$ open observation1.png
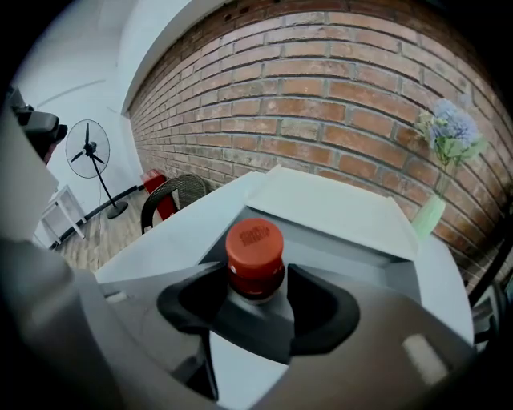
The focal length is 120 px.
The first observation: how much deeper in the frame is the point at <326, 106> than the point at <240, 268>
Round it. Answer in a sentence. The offset in depth of the point at <326, 106> relative to the point at <240, 268> is 16 cm.
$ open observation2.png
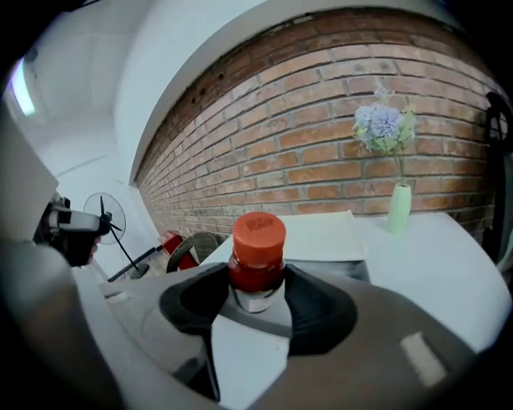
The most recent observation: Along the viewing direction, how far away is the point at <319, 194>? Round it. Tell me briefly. The camera depth at the point at <319, 194> is 38 cm.
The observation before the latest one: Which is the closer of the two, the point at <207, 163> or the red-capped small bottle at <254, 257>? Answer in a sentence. Between the red-capped small bottle at <254, 257> and the point at <207, 163>, the nearer to the camera turns out to be the red-capped small bottle at <254, 257>.
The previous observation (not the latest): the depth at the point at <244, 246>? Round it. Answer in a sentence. The z-distance from the camera to the point at <244, 246> is 8 cm.
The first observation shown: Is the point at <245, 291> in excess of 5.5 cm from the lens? Yes.
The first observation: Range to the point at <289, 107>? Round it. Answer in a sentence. The z-distance from the camera to the point at <289, 107> is 28 cm.
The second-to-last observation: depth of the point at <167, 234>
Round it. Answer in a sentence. In camera coordinates, the point at <167, 234> has a depth of 20 cm.
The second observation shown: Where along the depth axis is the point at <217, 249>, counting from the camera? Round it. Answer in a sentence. Along the camera's viewing axis, the point at <217, 249> is 40 cm out.
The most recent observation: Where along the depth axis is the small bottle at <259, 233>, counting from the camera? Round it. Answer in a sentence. The camera is separated from the small bottle at <259, 233> by 7 cm.
